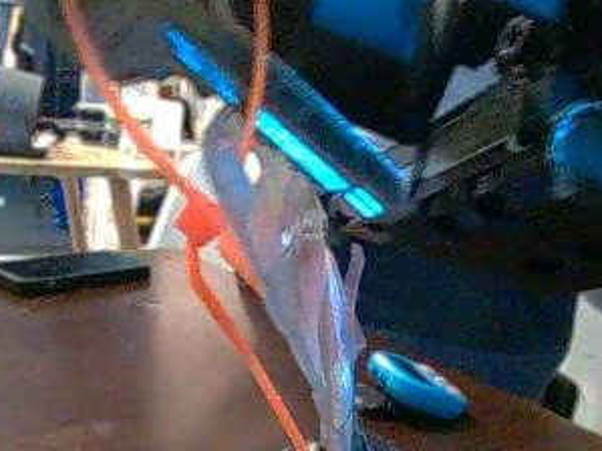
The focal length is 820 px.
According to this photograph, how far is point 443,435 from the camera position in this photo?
53.9 cm

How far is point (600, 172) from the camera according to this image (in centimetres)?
10.1

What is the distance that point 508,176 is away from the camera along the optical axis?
0.353 ft

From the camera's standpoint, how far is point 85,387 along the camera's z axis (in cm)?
51.3

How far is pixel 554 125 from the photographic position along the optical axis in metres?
0.10

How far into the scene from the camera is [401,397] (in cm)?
54.9

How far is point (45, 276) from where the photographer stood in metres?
0.71

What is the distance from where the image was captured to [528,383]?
2.790 feet
